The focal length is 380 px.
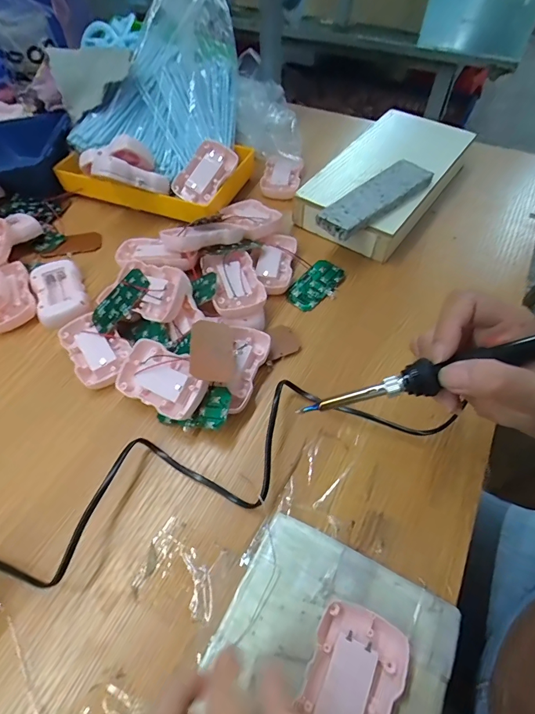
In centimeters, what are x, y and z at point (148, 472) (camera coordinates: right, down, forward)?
(-10.1, 9.7, 31.9)

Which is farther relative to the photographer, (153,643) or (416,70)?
(416,70)

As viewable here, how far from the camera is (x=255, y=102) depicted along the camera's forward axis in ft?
1.820

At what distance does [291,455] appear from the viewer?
0.326m

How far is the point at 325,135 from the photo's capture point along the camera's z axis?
0.692 meters

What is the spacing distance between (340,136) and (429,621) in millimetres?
707

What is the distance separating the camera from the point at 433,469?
0.317m

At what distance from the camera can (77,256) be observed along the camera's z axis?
472 mm

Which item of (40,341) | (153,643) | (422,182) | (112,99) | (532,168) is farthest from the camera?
(532,168)

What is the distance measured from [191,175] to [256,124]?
162 millimetres

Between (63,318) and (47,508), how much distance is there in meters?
0.197

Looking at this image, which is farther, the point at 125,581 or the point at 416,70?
the point at 416,70

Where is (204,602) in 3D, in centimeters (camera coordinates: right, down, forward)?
(-4.4, 17.2, 26.4)

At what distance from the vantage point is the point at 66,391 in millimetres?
365

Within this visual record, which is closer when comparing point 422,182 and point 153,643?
point 153,643

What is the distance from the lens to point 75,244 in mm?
487

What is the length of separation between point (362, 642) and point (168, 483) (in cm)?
17.8

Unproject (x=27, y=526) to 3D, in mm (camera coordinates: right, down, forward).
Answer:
(-188, 133, 295)

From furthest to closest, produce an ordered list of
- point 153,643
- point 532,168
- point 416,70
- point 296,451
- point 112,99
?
1. point 416,70
2. point 532,168
3. point 112,99
4. point 296,451
5. point 153,643

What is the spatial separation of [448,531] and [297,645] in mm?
139

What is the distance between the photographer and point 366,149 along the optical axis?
0.499 meters

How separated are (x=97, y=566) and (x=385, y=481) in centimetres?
23.2

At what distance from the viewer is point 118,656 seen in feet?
0.816
